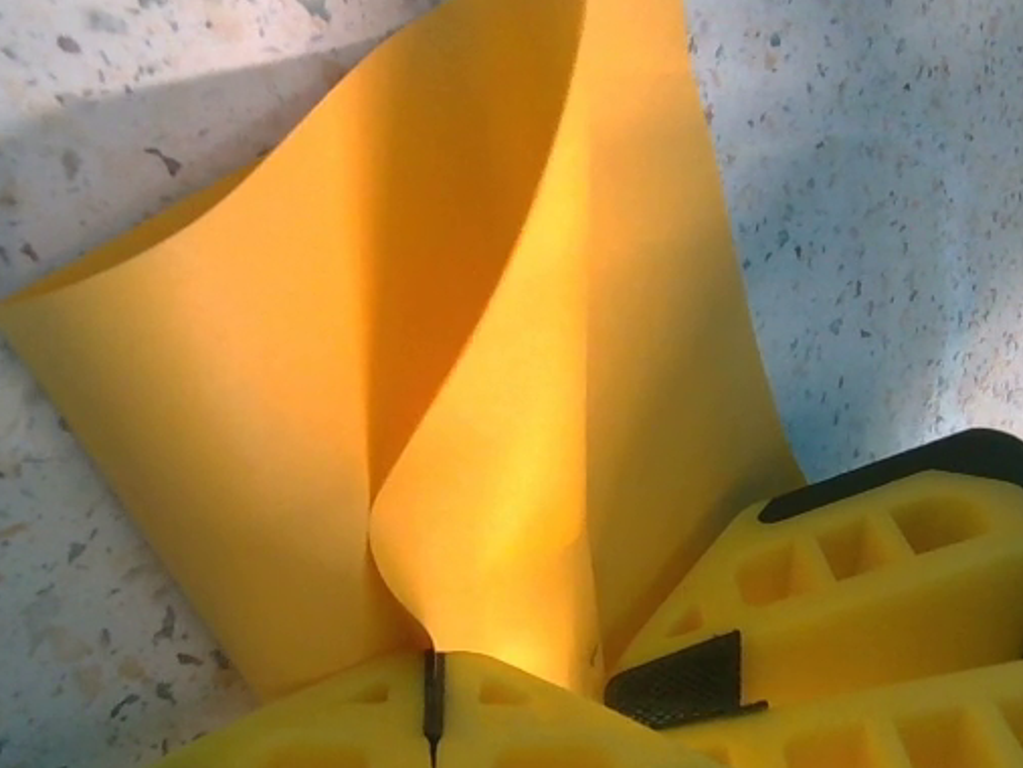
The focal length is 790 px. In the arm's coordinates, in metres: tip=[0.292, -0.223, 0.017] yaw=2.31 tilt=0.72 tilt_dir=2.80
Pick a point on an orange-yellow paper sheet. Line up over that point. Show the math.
Orange-yellow paper sheet: at (417, 387)
Where the gripper would land: (396, 669)
Error right in the picture ≈ -0.004 m
Error up in the picture ≈ 0.037 m
Picture right, in the arm's axes = (cos(yaw), sin(yaw)) = (cos(2.31), sin(2.31)) = (-0.674, 0.739)
Picture up, in the arm's axes = (-sin(yaw), cos(yaw)) = (-0.739, -0.674)
Move = error right × picture right + error up × picture up = -0.004 × (-0.674, 0.739) + 0.037 × (-0.739, -0.674) = (-0.025, -0.028) m
Target = tip + move = (0.292, -0.223) + (-0.025, -0.028) = (0.267, -0.251) m
Length of the move = √((-0.025)² + (-0.028)²) = 0.038 m
Already lined up (within 0.02 m)? 0.038 ≥ 0.02, so no
